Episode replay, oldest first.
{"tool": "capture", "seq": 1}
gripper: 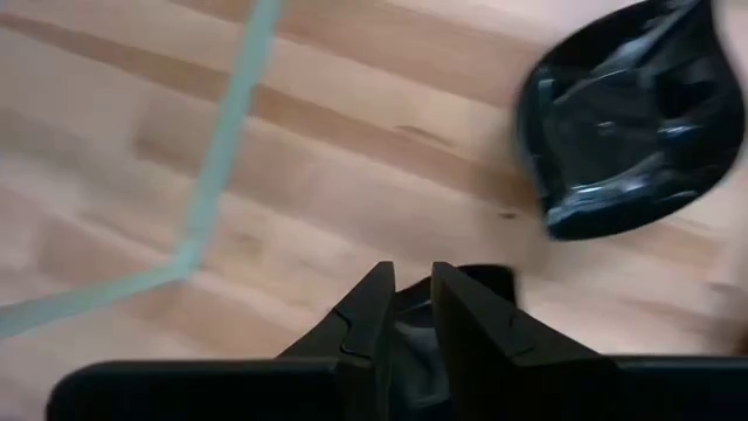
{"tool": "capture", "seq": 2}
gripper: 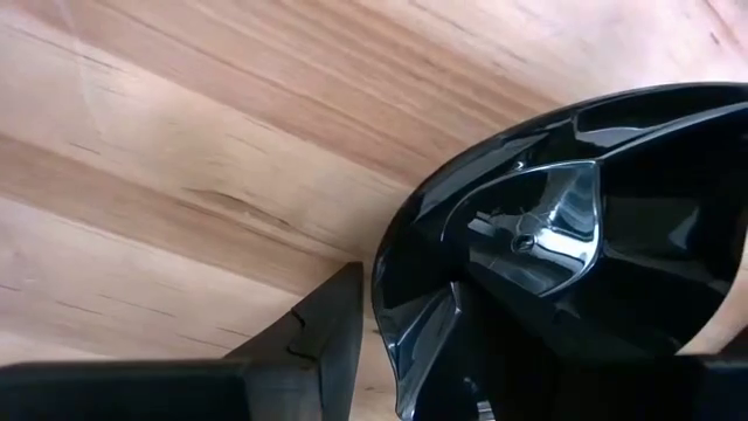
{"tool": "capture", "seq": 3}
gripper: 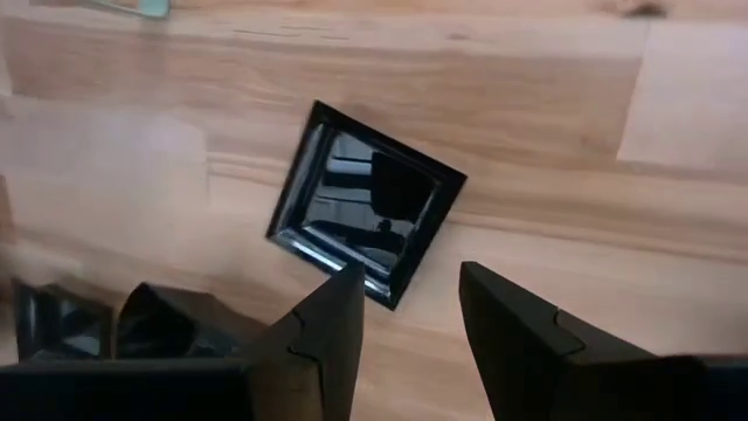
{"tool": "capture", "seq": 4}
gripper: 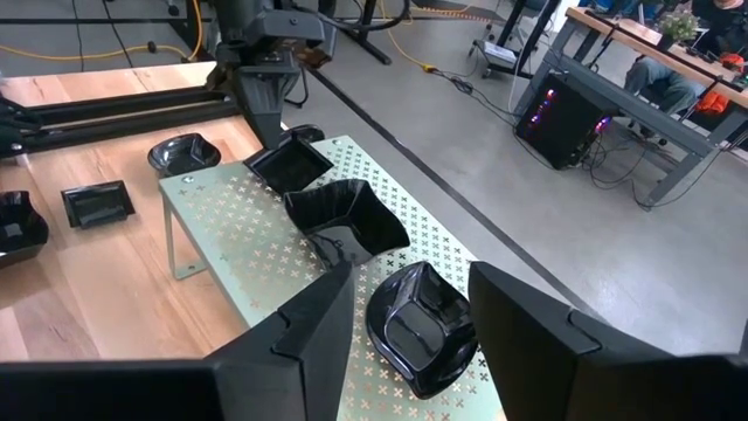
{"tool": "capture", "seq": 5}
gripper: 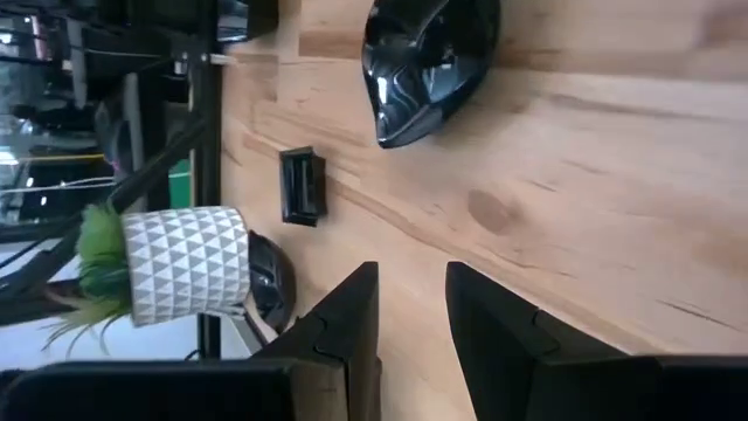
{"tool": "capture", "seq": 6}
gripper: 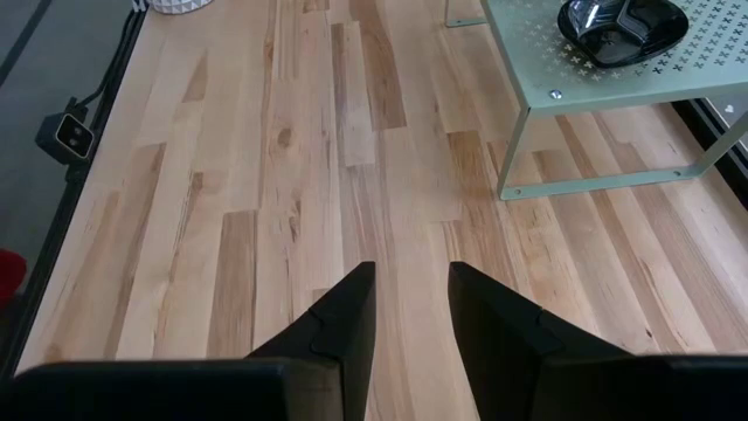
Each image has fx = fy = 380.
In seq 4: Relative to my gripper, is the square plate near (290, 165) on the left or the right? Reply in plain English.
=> The side of the gripper that the square plate near (290, 165) is on is the left.
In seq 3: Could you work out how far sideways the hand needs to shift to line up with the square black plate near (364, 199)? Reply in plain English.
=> To be in line with the square black plate near (364, 199), the fingertips should slide 0.7 inches left.
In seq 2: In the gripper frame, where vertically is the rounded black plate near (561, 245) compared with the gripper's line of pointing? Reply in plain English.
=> To bring the jaws onto the rounded black plate near (561, 245) vertically in the wrist view, the gripper should travel 0.5 inches up.
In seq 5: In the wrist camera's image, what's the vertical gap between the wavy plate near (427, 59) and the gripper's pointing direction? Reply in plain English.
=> The TCP, moving up or down in the tool frame to center on the wavy plate near (427, 59), needs to go 2.4 inches up.
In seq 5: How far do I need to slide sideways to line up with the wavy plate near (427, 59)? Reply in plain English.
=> The left/right displacement of the wavy plate near (427, 59) relative to the tool tip is 0.4 inches right.
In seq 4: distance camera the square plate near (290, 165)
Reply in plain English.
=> The estimated depth of the square plate near (290, 165) from the camera is 14.8 inches.
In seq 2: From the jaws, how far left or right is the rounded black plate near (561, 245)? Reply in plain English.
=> Compared with the fingertips, the rounded black plate near (561, 245) sits off to the side by 1.5 inches right.
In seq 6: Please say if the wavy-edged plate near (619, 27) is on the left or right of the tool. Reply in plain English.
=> Relative to the gripper, the wavy-edged plate near (619, 27) is on the right.
